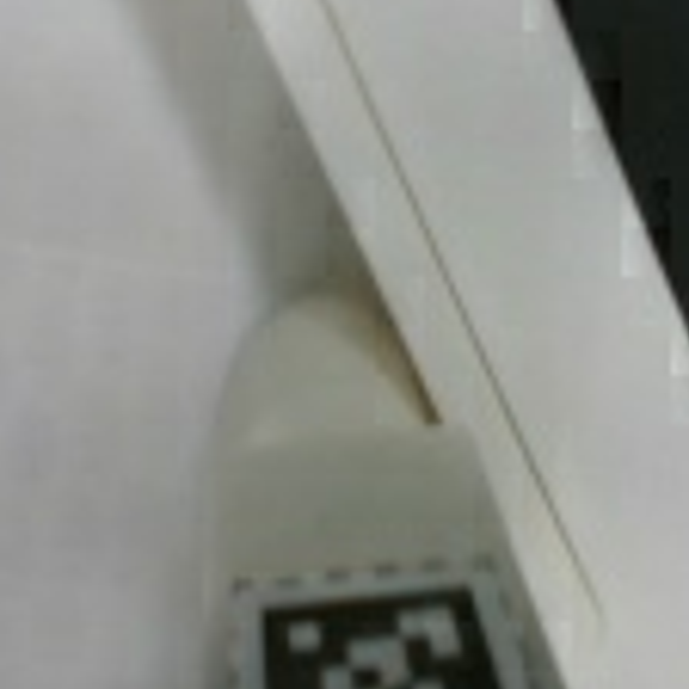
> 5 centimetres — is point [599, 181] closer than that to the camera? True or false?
false
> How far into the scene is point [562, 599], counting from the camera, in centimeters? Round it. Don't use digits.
thirteen centimetres
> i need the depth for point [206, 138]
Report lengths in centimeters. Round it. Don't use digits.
fourteen centimetres
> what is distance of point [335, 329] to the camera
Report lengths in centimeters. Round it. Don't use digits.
fourteen centimetres
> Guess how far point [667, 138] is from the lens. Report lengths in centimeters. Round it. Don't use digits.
fifteen centimetres
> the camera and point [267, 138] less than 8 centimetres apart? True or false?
false
